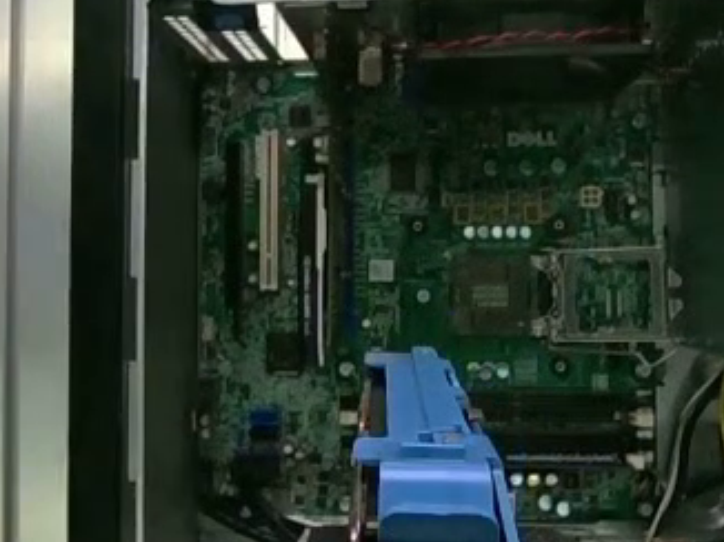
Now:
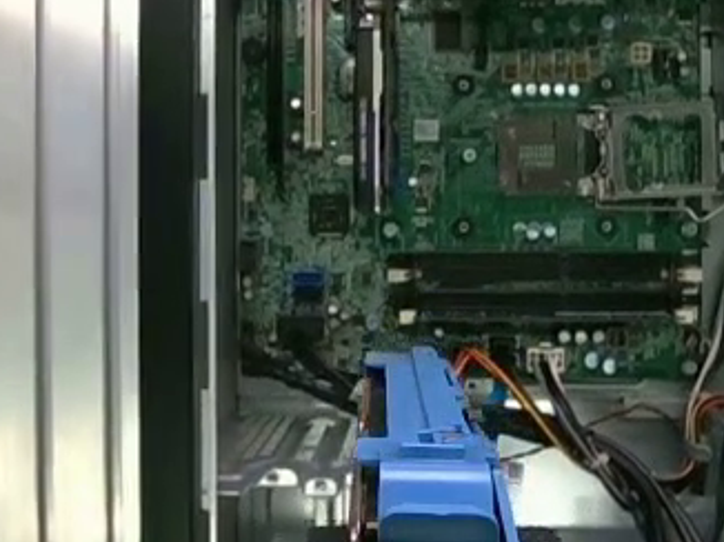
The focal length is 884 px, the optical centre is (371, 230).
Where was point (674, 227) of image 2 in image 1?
[626, 369]
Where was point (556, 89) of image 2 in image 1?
[508, 231]
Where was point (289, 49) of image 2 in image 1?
[247, 191]
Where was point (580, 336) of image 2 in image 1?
[533, 479]
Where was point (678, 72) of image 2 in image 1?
[629, 214]
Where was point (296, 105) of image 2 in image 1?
[253, 247]
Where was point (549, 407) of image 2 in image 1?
out of view
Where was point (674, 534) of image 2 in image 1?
out of view
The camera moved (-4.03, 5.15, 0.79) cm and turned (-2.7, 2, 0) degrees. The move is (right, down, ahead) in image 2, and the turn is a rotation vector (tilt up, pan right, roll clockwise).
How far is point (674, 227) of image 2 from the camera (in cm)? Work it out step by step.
Match in image 1: (626, 369)
Lens distortion: small
Without the rotation = (626, 369) rotated by (2.7, -2, 0) degrees = (591, 325)
Parallax in y = 325 - 227 = 98 px
Pixels from centre = 325 - 230 = 95 px
Depth = (focal length × move down - pixels from centre × move ahead) / parallax = (884 × 5.15 - 95 × 0.79) / 98 = (4552.6 - 75.05) / 98 = 4477.55 / 98 = 45.7 cm
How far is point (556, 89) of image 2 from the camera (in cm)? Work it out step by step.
Match in image 1: (508, 231)
Lens distortion: small
Without the rotation = (508, 231) rotated by (2.7, -2, 0) degrees = (477, 189)
Parallax in y = 189 - 89 = 100 px
Pixels from centre = 189 - 230 = -41 px
Depth = (focal length × move down - pixels from centre × move ahead) / parallax = (884 × 5.15 - (-41) × 0.79) / 100 = (4552.6 - (-32.39)) / 100 = 4584.99 / 100 = 45.8 cm
